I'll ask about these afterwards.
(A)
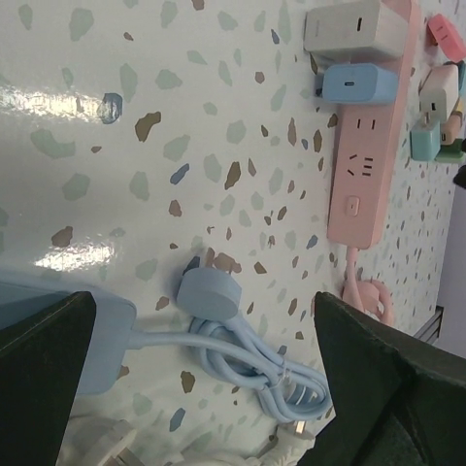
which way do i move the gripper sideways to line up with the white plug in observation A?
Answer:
right
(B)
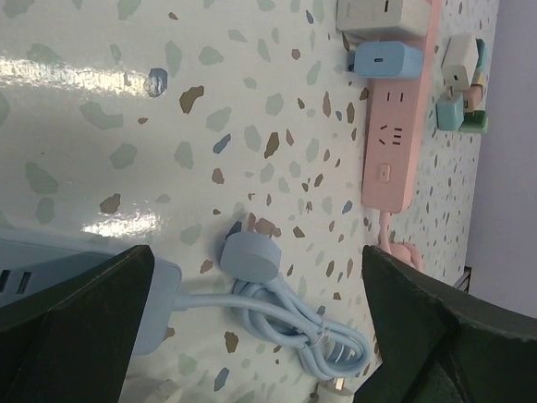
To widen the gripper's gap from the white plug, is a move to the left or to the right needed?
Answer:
left
